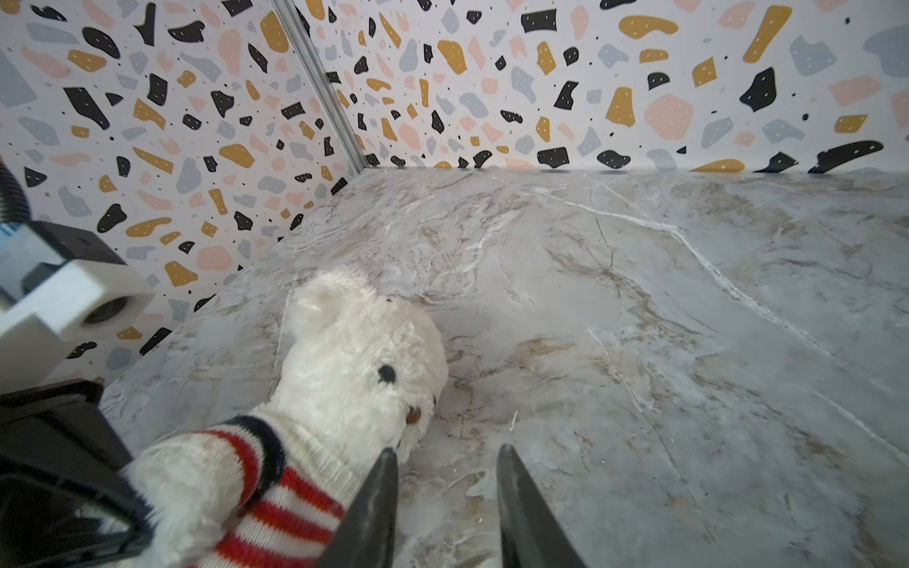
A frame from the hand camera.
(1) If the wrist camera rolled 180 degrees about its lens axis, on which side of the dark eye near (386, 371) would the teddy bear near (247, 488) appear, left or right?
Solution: Right
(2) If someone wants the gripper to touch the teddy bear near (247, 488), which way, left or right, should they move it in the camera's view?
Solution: Left
